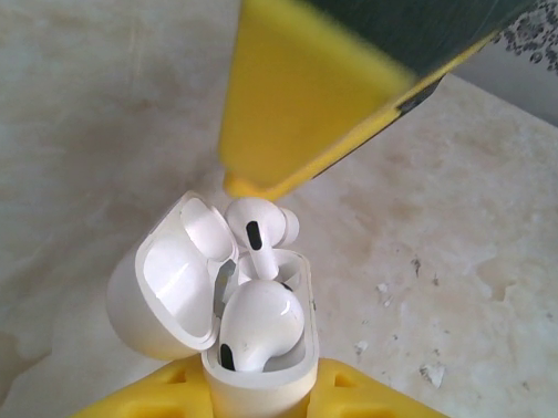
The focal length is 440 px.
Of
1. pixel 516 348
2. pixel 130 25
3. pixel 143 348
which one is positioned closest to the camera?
pixel 143 348

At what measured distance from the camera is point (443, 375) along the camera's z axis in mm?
240

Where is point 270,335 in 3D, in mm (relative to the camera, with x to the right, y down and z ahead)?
(-1, 22, 74)

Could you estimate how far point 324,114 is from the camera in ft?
0.28

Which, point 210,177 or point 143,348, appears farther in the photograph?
point 210,177

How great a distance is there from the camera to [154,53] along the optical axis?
1.264 feet

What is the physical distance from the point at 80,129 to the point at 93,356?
16.3 centimetres

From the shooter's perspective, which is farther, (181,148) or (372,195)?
(372,195)

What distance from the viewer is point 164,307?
0.223 ft

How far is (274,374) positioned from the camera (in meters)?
0.07

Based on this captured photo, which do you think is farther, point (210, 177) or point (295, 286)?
point (210, 177)

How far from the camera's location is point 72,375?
17.7 cm

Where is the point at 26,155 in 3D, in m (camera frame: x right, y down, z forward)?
(-0.152, -0.032, 0.255)

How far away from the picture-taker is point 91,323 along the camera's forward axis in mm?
195

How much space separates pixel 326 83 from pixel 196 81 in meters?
0.32

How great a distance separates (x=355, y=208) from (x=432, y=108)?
227 mm

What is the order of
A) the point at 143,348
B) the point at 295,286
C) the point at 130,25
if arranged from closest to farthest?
the point at 143,348, the point at 295,286, the point at 130,25

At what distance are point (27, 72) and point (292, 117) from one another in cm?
30.2

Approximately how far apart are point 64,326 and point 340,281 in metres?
0.15

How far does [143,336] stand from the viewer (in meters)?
0.07

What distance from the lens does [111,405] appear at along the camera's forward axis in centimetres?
6.6

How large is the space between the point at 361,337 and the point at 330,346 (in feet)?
0.07

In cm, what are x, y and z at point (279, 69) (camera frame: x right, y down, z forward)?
(0.0, -2.6, 8.2)
